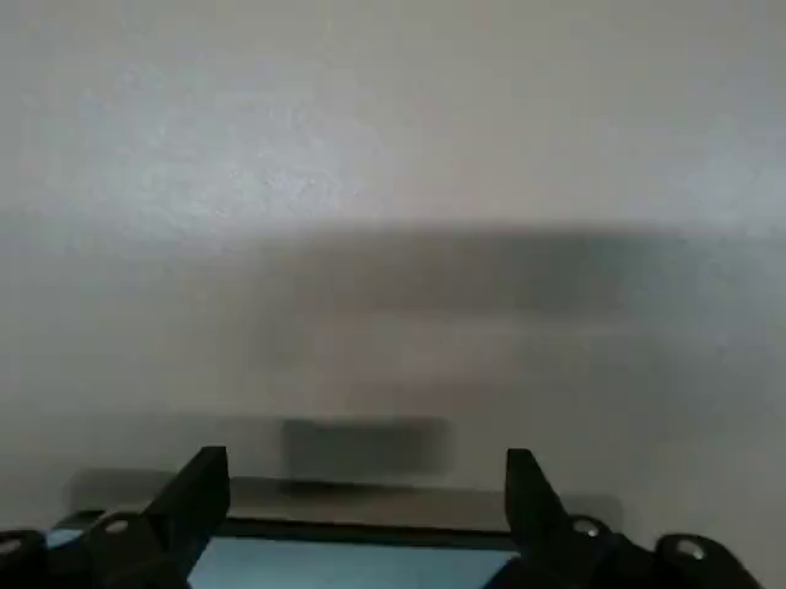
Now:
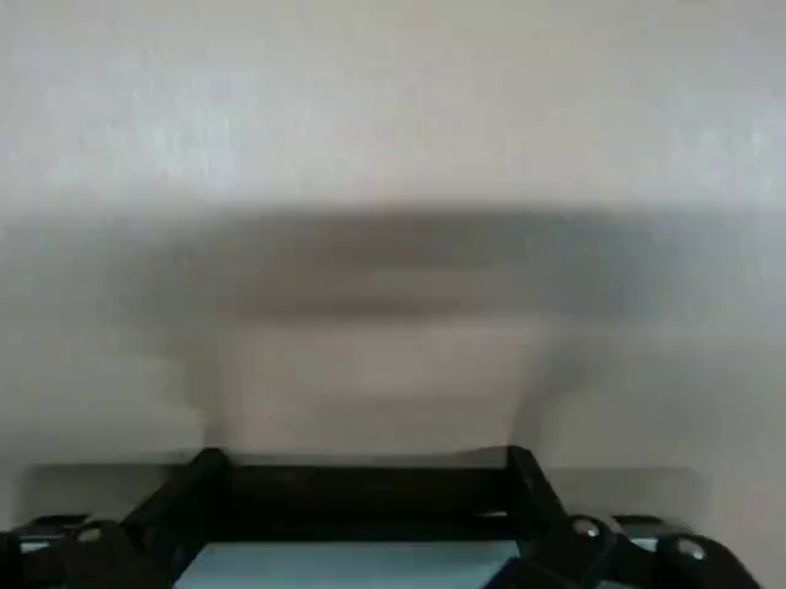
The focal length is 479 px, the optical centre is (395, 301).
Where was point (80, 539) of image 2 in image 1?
on the gripper
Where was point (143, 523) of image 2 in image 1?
on the gripper
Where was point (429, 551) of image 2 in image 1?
out of view
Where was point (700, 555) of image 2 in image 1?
on the gripper
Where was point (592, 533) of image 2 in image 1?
on the gripper
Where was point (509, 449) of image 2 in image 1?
on the gripper
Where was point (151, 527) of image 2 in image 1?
on the gripper
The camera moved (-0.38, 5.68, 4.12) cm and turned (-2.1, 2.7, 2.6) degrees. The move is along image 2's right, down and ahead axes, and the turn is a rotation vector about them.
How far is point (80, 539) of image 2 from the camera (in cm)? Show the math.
In image 1: it moves with the camera, so can't triangulate
Depth by eye ≈ 9.3 cm
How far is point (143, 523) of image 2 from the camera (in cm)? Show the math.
In image 1: it moves with the camera, so can't triangulate
Depth by eye ≈ 10.0 cm
